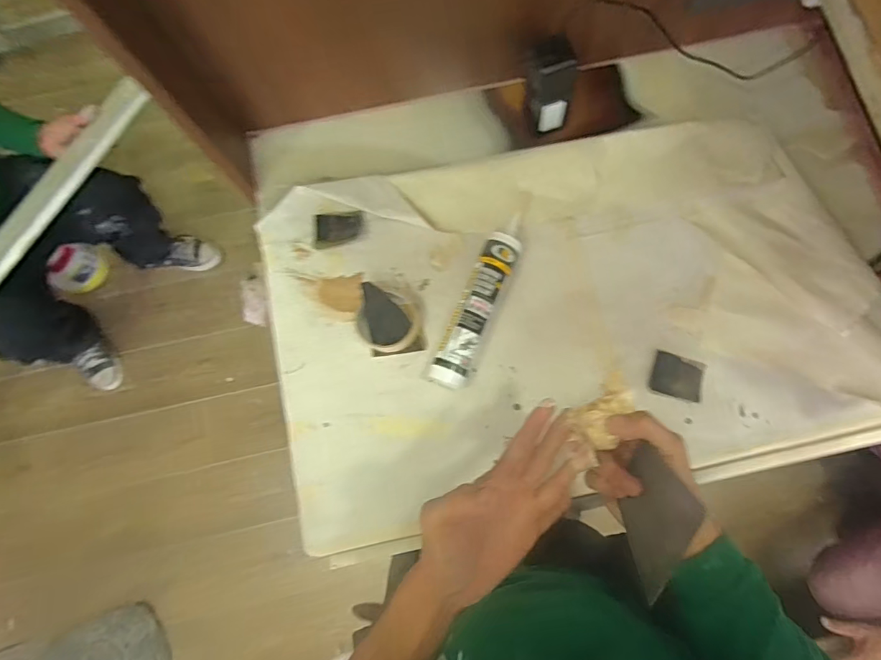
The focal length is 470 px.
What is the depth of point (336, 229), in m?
0.669
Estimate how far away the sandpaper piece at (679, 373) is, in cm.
62.9
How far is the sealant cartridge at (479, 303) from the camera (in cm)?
63.2
